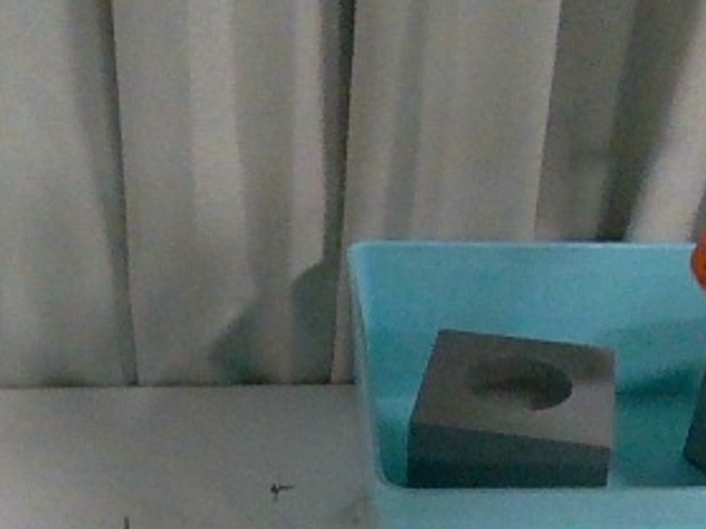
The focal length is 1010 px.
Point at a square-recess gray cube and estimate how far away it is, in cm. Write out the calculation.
Position in the image: (514, 411)
Endpoints: (416, 408), (613, 408)
Apparent size = 613 - 416 = 197 px
Actual size ≈ 8.6 cm
Distance = focal length × actual size / apparent size = 1010 × 8.6 / 197 = 44.1 cm
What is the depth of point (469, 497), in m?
0.376
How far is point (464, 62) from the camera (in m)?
0.515
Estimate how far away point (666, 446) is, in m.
0.578
